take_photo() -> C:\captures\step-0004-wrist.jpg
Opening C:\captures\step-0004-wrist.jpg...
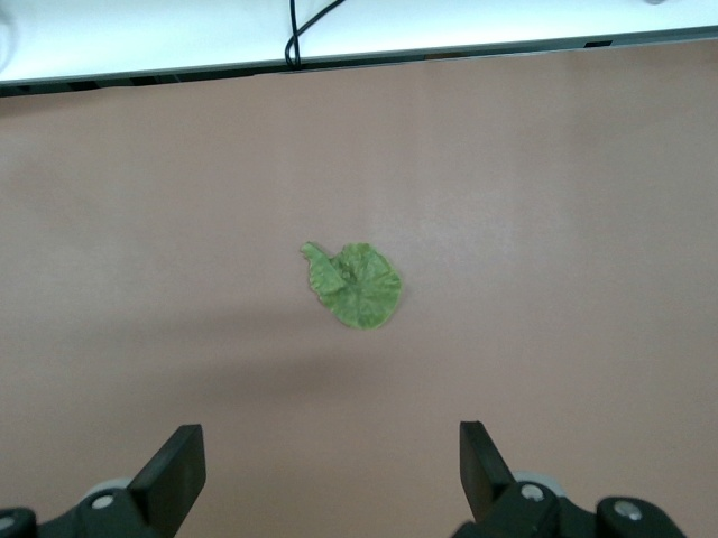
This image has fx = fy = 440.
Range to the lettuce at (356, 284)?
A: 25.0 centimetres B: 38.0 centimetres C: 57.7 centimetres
C

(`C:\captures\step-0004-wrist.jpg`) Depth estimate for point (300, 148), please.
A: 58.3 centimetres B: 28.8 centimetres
A

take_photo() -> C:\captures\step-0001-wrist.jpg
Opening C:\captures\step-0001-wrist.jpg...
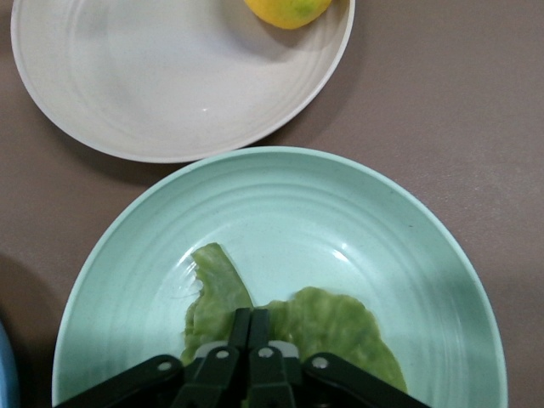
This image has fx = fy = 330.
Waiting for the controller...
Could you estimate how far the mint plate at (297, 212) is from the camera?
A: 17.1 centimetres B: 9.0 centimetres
A

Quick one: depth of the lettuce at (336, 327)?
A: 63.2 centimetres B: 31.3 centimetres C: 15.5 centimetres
C

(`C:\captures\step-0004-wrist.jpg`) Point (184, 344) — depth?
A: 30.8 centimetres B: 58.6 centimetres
B

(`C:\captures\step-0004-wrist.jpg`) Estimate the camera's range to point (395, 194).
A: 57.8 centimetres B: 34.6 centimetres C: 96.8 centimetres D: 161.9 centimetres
A

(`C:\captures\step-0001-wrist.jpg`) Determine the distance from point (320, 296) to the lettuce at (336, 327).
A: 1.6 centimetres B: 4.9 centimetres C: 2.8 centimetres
A

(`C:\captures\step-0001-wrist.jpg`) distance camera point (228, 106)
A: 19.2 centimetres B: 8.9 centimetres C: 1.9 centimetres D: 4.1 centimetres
A

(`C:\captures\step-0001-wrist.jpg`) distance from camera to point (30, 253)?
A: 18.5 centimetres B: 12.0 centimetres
A

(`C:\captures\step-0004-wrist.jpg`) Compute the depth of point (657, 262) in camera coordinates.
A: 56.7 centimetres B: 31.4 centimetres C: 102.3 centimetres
A

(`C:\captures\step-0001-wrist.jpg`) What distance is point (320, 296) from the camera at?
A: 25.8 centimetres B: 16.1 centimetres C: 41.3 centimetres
B

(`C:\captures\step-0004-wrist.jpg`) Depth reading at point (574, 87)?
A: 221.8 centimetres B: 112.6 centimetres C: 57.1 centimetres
C

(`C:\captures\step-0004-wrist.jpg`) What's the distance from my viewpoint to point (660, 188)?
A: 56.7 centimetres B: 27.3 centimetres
A

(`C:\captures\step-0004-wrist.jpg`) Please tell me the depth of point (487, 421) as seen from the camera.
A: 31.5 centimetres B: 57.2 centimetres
B

